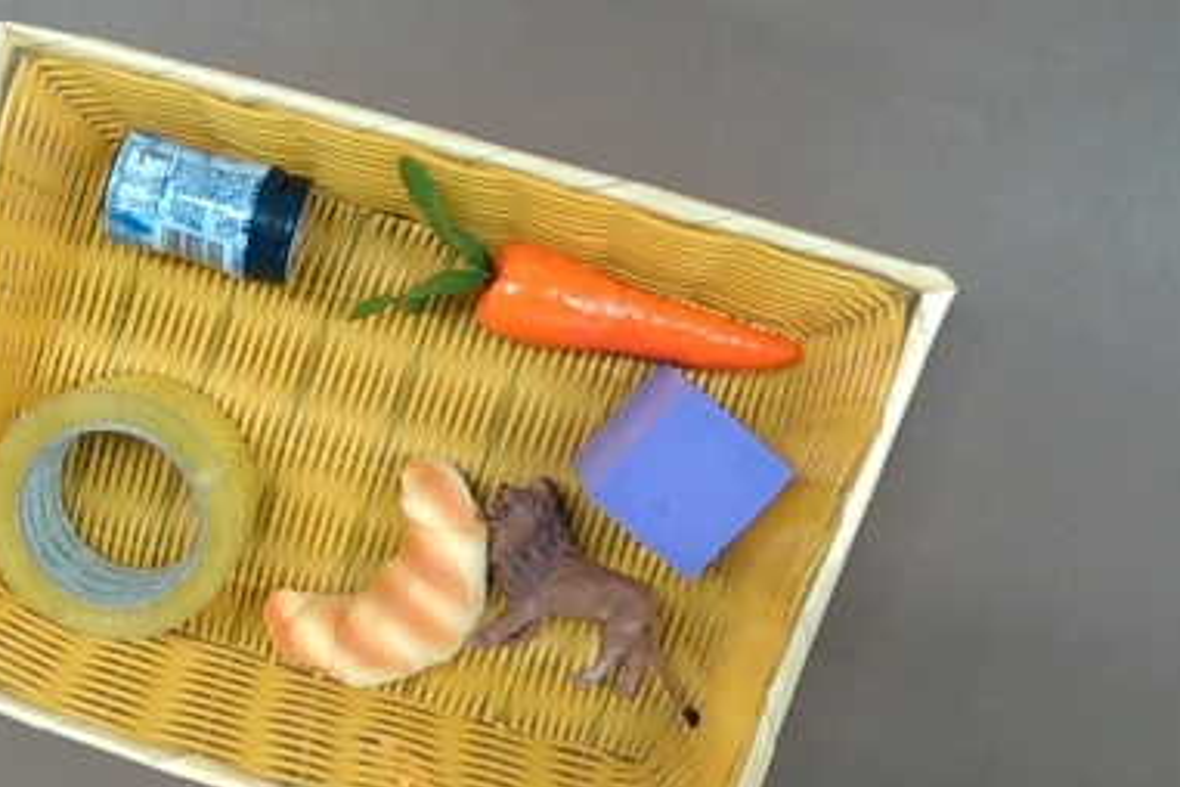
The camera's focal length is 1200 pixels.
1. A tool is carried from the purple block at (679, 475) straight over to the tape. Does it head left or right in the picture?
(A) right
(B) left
(B) left
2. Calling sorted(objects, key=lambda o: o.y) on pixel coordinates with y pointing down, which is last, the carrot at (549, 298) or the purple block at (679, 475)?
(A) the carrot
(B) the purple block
(B) the purple block
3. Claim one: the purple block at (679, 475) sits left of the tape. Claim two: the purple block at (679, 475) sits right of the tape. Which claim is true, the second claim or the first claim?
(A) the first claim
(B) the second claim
(B) the second claim
